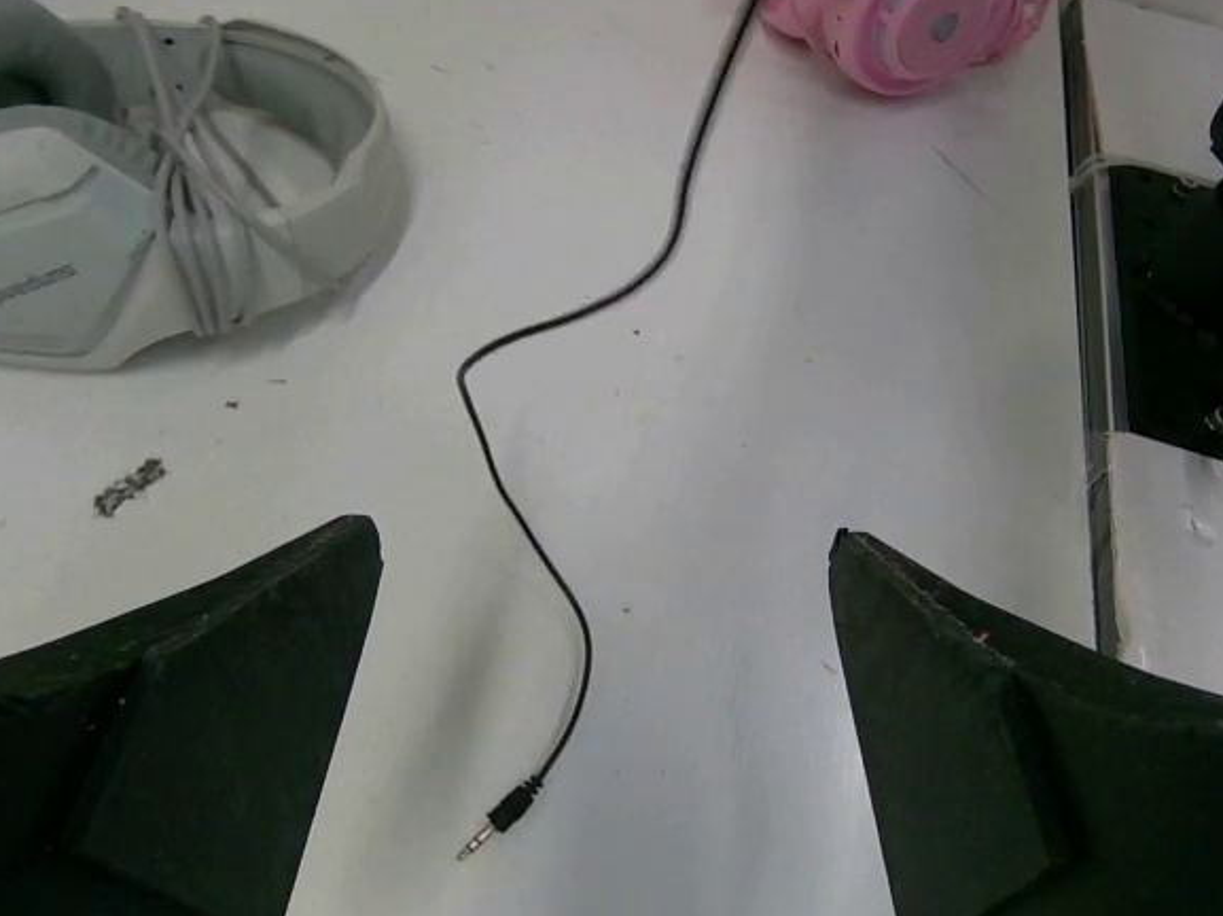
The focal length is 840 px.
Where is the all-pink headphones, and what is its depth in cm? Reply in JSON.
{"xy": [904, 11], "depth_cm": 43.9}
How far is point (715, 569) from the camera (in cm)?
33.2
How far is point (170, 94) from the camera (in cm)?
33.5
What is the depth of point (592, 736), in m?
0.292
